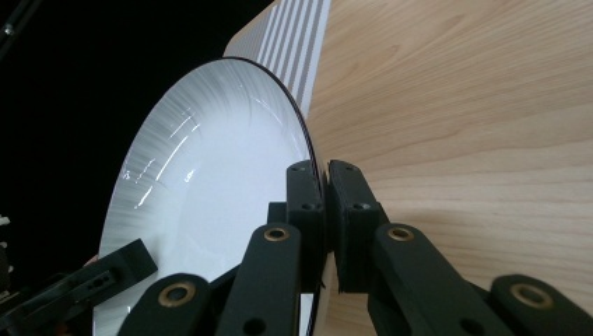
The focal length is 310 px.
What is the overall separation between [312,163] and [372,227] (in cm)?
3.3

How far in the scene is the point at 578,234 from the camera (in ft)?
0.41

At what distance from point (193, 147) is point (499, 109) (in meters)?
0.18

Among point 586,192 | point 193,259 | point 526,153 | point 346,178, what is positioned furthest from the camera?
point 193,259

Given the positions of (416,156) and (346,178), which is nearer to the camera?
(346,178)

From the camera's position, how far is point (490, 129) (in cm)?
17.0

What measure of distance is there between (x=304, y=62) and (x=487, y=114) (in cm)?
23.2

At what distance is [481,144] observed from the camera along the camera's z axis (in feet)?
0.56

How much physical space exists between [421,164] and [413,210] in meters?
0.03

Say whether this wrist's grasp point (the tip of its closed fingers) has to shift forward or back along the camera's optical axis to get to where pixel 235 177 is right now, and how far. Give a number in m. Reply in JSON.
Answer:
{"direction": "forward", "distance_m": 0.063}

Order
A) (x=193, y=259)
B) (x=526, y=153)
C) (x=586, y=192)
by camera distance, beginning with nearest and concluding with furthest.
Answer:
(x=586, y=192)
(x=526, y=153)
(x=193, y=259)

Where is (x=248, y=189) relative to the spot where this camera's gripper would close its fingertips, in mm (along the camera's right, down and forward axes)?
(-35, 6, 55)

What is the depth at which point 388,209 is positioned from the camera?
0.651 ft

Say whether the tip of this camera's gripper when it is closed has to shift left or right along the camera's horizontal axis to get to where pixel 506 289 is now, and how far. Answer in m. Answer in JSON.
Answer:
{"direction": "right", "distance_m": 0.029}

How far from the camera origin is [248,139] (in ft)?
0.56

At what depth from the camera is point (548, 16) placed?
17.0 cm

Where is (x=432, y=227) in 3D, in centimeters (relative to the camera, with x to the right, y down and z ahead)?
(7.8, 3.4, 17.2)

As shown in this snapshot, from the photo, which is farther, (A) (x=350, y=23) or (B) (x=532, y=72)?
(A) (x=350, y=23)

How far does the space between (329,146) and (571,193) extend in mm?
166

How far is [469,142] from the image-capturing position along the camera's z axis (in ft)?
0.58

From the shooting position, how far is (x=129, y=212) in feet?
0.69

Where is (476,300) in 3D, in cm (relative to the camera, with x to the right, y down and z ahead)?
(3.0, 2.2, 5.0)

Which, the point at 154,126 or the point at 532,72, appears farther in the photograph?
the point at 154,126

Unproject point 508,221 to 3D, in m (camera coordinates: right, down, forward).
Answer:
(0.103, 0.026, 0.146)

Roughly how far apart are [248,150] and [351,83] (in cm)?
14.8

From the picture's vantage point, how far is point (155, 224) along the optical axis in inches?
7.84

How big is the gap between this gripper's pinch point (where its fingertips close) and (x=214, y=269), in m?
0.09
